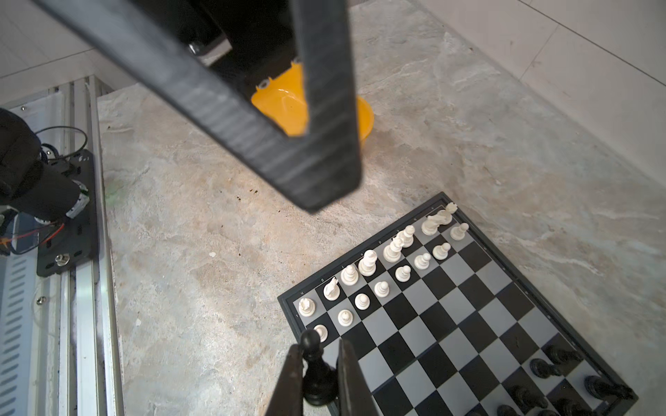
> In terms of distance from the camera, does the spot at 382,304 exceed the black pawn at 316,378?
yes
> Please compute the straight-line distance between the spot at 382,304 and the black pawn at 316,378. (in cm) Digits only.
20.2
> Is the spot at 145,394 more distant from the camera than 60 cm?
no
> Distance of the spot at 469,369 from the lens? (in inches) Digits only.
9.2
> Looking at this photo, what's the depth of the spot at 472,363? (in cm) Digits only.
23.6
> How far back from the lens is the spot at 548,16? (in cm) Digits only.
37.6
